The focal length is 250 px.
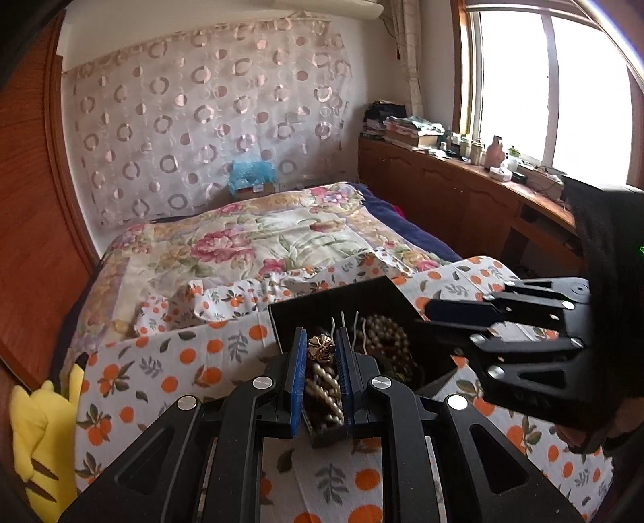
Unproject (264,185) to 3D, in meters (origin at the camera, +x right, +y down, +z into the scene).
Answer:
(-0.431, -0.669, 1.761)

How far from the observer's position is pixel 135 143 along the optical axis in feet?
4.093

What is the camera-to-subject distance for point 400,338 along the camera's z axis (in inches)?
9.30

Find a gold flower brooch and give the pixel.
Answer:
(321,346)

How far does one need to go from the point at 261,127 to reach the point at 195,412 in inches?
80.17

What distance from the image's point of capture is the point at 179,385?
0.209 m

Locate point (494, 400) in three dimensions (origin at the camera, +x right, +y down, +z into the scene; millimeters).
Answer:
(81, 60, 84)

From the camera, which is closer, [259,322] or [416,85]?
[259,322]

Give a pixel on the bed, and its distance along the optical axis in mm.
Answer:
(169, 362), 229 mm

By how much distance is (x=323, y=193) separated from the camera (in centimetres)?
134.5

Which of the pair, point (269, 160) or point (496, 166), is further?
point (269, 160)

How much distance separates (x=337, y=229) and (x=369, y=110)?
4.856ft

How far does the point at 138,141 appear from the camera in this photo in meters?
1.259

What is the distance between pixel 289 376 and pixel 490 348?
0.100m

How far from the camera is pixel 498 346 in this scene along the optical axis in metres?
0.101

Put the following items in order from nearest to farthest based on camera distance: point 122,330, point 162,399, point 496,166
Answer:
point 162,399, point 122,330, point 496,166

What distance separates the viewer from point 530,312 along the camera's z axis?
0.394 ft

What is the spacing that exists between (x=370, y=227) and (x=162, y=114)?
167.9 centimetres

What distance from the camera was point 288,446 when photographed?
172mm
